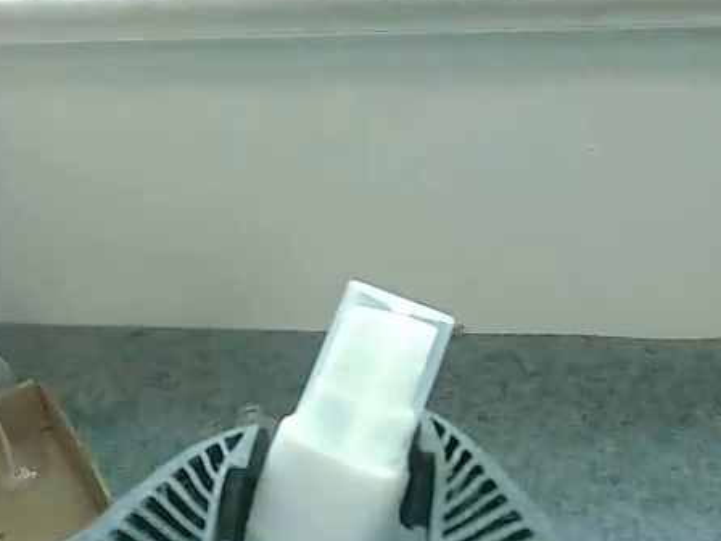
What's nearer the camera in this picture, the surface at (119, 240) or the surface at (276, 90)?
Answer: The surface at (276, 90) sits closer.
Measure how far the surface at (153, 469) and the surface at (485, 218) are from each other.
Answer: The distance is about 27.8cm.
Please determine how far apart the surface at (57, 192) and the surface at (276, 90) are.
Answer: Around 18.9cm.
Which is closer to the camera if you compare the surface at (485, 218) and the surface at (404, 480)?
Answer: The surface at (404, 480) is in front.
closest to cam between the surface at (702, 118) and the surface at (57, 192)?
Answer: The surface at (702, 118).
Along the viewing direction, how far away is the surface at (153, 469)?
Answer: Depth: 46.6cm.
